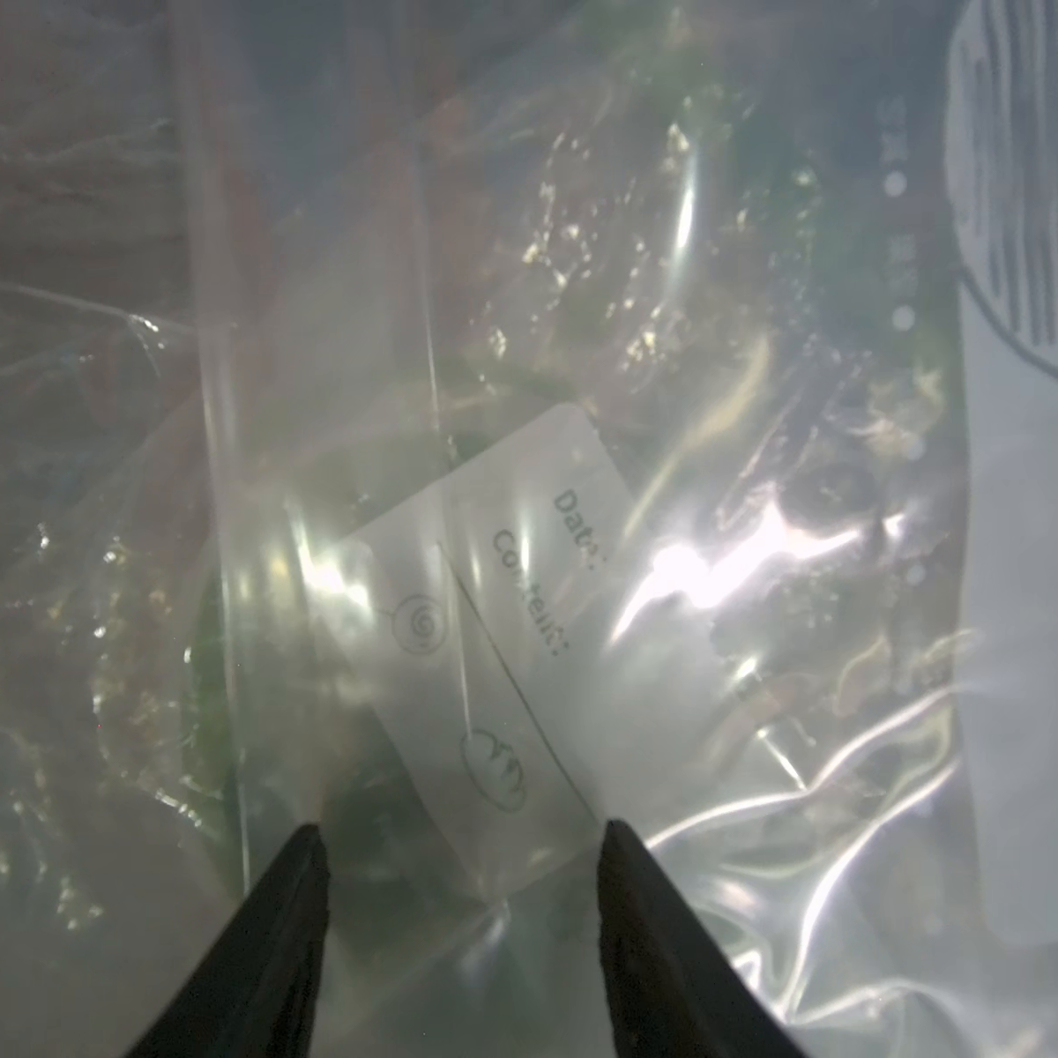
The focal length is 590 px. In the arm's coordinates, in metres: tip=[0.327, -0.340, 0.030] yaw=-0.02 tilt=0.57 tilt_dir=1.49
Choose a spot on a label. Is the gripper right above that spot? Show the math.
Label: pixel (540, 711)
Spot straight below the gripper: (465, 836)
Offset right in the picture ≈ 0.013 m
Offset up in the picture ≈ 0.020 m
Picture right, in the arm's axes = (cos(yaw), sin(yaw)) = (cos(-0.02), sin(-0.02)) = (1.000, -0.020)
Picture up, in the arm's axes = (-sin(yaw), cos(yaw)) = (0.020, 1.000)
Move = offset right · picture right + offset up · picture up = 0.013 · (1.000, -0.020) + 0.020 · (0.020, 1.000) = (0.013, 0.020) m
New position = tip + move = (0.327, -0.340) + (0.013, 0.020) = (0.340, -0.320) m
Distance to move = √(0.013² + 0.020²) = 0.024 m
Lined up (within 0.02 m)? 0.024 ≥ 0.02, so no
